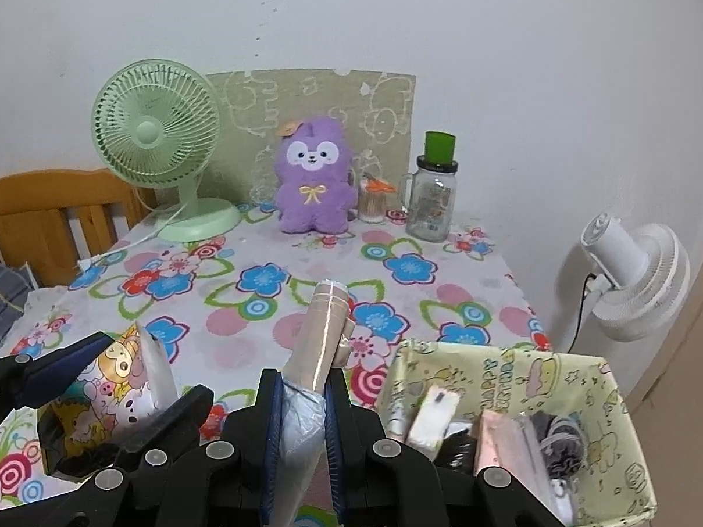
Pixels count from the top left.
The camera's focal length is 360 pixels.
If someone named the wrong side of the green desk fan for the purple plush toy from the camera's view, which side would the error say: right or left?
Left
Which side edge of the frame is the green desk fan closest to: left or right?
Left
Taking the top-left corner as the origin, which would have the maximum y pixel coordinate, the green desk fan or the purple plush toy?
The purple plush toy
